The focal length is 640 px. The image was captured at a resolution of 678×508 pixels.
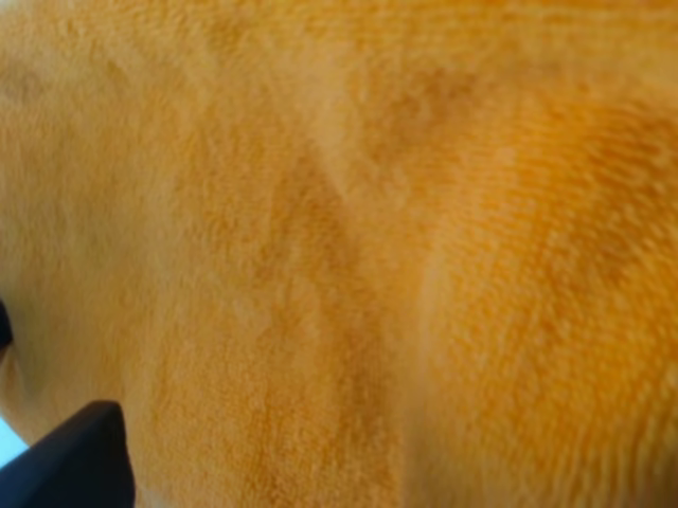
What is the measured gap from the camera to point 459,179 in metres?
0.103
